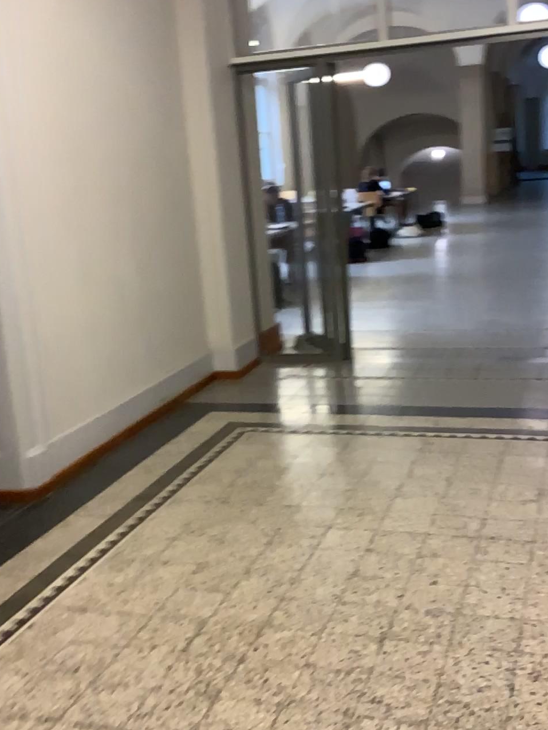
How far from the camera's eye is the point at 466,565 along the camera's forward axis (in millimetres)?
3337

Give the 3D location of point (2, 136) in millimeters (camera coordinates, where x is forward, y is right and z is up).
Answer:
(4218, -1246, 1051)

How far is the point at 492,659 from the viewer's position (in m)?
2.71

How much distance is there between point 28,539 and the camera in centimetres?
390

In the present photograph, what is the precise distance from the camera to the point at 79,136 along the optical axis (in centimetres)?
480

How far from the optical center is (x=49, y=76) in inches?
178

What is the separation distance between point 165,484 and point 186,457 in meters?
0.36

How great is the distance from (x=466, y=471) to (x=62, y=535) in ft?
6.07

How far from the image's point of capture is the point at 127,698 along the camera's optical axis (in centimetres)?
267

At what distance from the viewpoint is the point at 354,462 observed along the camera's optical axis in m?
4.50

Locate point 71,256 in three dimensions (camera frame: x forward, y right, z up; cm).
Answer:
(474, -104, 56)

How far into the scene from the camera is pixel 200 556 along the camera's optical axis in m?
3.58

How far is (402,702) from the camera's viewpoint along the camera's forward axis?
2543 mm

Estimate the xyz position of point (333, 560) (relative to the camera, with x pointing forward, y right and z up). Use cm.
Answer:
(346, 22, -74)
